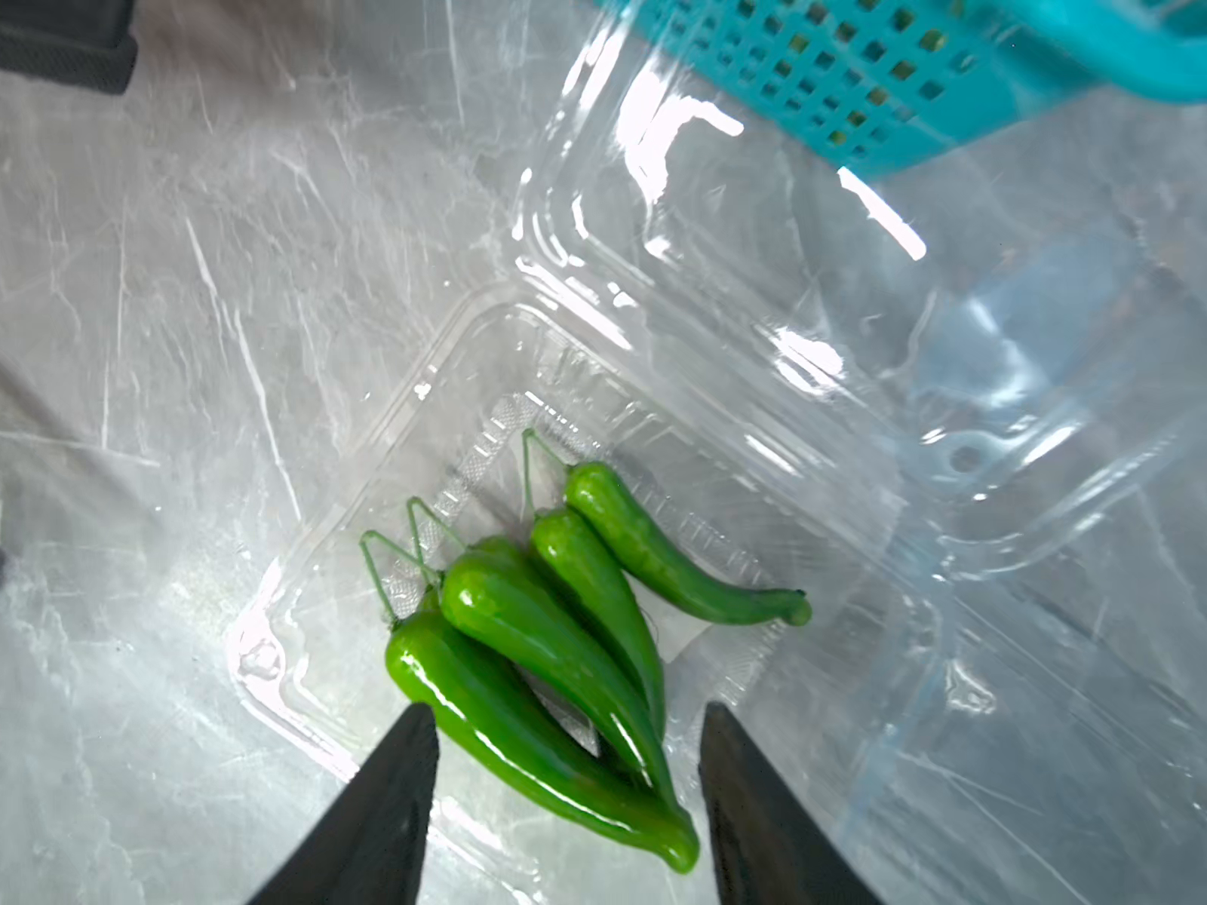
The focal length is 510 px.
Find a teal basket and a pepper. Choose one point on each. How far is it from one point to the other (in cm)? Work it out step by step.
Teal basket: at (890, 80), depth: about 17.2 cm
Pepper: at (568, 544), depth: about 17.5 cm
Offset across the image: about 18.3 cm
Depth offset = 17.5 - 17.2 = 0.3 cm
Distance = sqrt(offset across the image^2 + depth offset^2) = sqrt(18.3^2 + 0.3^2) = 18.3 cm
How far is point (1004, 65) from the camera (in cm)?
14.6
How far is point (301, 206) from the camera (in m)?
0.205
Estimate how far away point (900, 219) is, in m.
0.223
